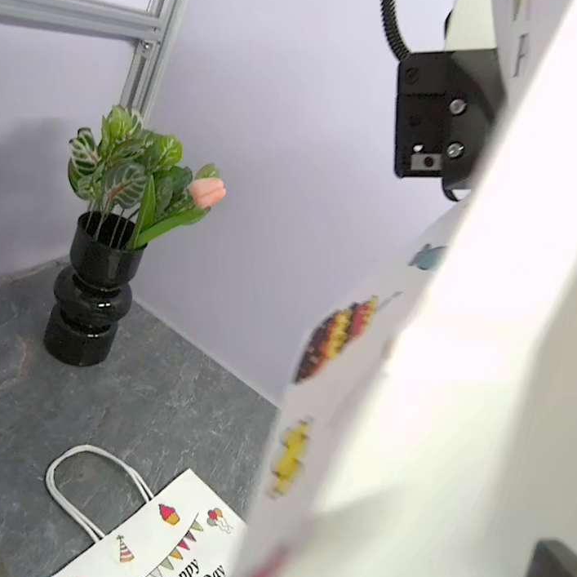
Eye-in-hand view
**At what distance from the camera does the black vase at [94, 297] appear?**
About 70.9 centimetres.

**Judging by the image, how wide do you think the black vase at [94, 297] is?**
About 9.9 centimetres.

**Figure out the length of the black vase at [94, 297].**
About 19.5 centimetres.

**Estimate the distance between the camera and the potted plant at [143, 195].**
About 67.9 centimetres.

